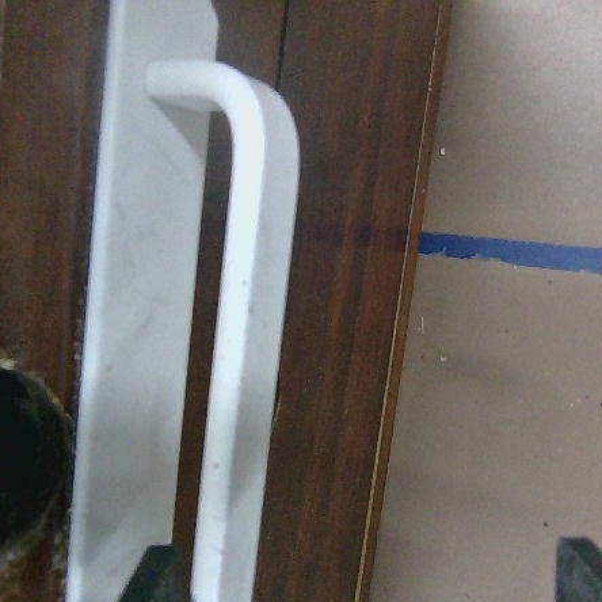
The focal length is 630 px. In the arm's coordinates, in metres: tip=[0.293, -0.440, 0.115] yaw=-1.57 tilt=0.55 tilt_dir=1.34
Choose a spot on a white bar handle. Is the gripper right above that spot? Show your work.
White bar handle: at (265, 176)
Where the gripper would land: (492, 468)
Error right in the image ~ 0.005 m, ignoring height (the point only appears left of the landing spot because of the viewpoint)
Error up in the image ~ 0.086 m
Image right, in the arm's axes = (cos(yaw), sin(yaw)) = (cos(-1.57), sin(-1.57)) = (0.001, -1.000)
Image up, in the arm's axes = (-sin(yaw), cos(yaw)) = (1.000, 0.001)
Move = error right * image right + error up * image up = 0.005 * (0.001, -1.000) + 0.086 * (1.000, 0.001) = (0.086, -0.005) m
Target = tip + move = (0.293, -0.440) + (0.086, -0.005) = (0.379, -0.445) m
Distance to move = sqrt(0.086**2 + (-0.005)**2) = 0.086 m
Lined up (within 0.02 m)? 0.086 >= 0.02, so no
